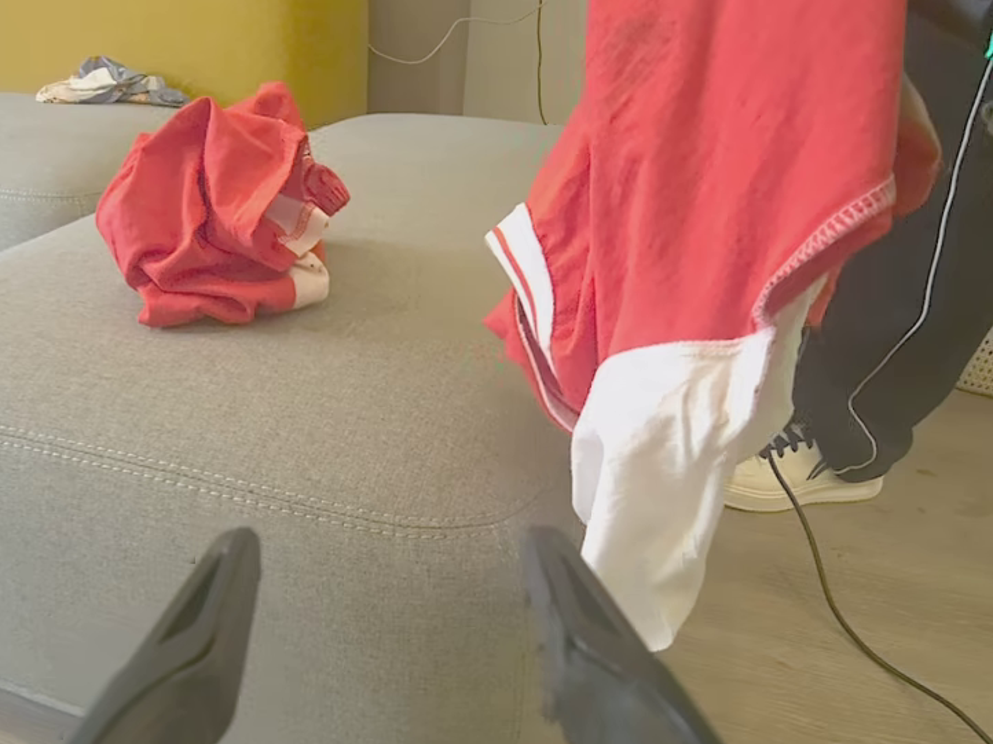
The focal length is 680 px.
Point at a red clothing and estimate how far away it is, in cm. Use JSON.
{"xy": [223, 200], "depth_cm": 39.0}
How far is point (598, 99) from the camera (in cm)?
22.3
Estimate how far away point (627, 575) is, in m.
0.219
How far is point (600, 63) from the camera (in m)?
0.221
